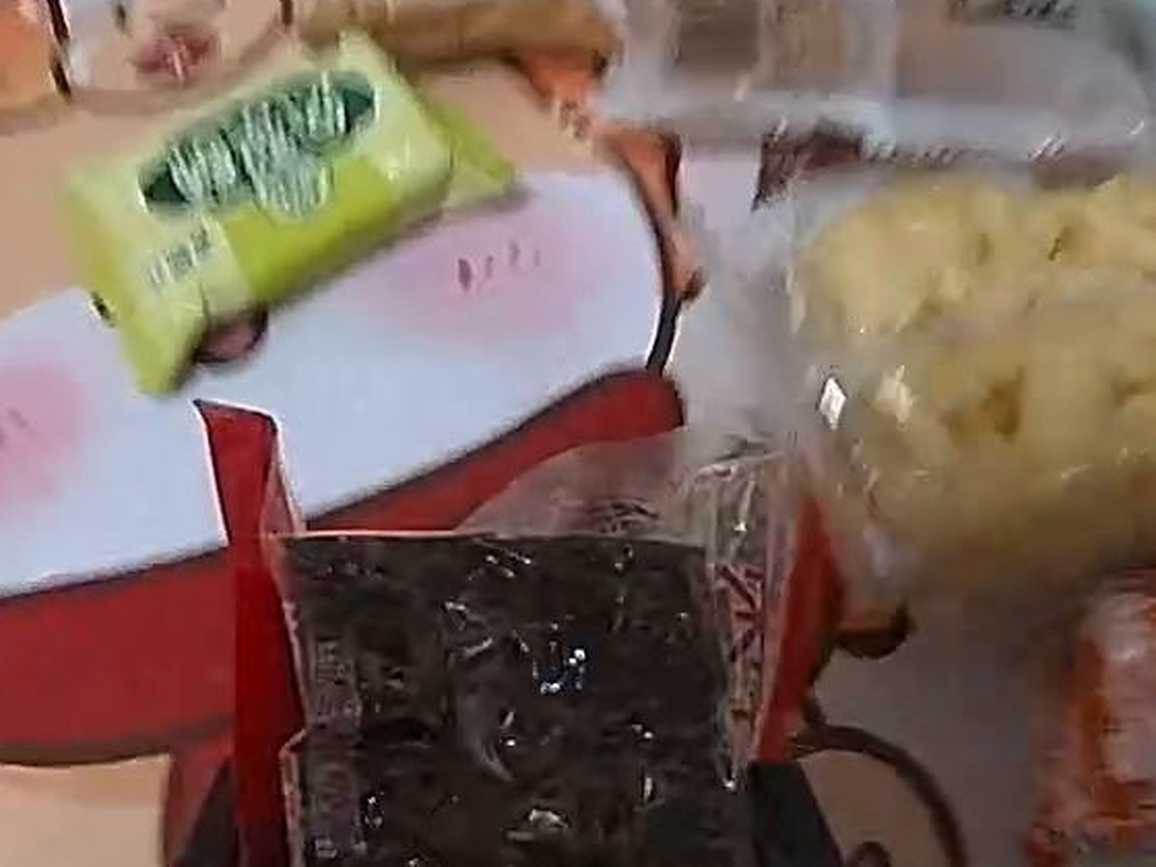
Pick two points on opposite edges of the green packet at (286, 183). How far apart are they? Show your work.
True size ≈ 6.8 cm
Opposite edges: (96, 296), (425, 101)
Size in the image = √((425 − 96)² + (296 − 101)²) = 382 px
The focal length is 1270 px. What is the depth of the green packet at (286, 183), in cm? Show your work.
Depth = focal length × true size / size in the image = 1270 × 6.8 / 382 = 22.6 cm
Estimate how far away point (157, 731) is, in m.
0.184
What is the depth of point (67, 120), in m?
0.248
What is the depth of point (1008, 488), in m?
0.162
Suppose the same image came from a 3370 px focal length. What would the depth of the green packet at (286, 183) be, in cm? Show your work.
Depth = focal length × true size / size in the image = 3370 × 6.8 / 382 = 60.0 cm
